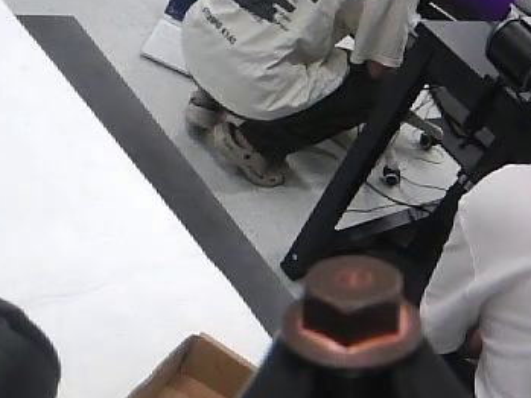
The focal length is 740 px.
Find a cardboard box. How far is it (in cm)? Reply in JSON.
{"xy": [192, 389], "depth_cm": 58.1}
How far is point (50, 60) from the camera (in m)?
0.818
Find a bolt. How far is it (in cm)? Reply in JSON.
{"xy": [355, 295], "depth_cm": 9.8}
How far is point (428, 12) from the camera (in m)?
2.201
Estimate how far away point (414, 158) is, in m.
2.512
